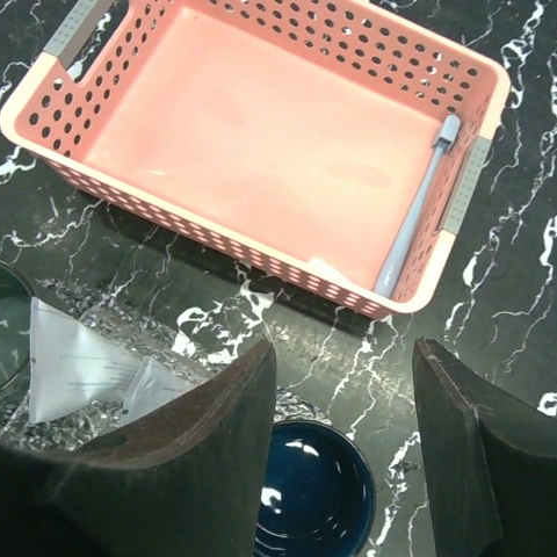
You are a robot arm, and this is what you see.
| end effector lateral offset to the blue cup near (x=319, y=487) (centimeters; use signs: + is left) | 1.5 |
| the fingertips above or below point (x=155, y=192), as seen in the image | below |
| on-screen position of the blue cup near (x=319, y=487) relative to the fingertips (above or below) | below |
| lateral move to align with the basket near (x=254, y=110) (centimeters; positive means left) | 7.1 |
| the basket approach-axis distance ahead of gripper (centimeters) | 30.4 |
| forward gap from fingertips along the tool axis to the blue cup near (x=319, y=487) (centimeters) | 3.5 |
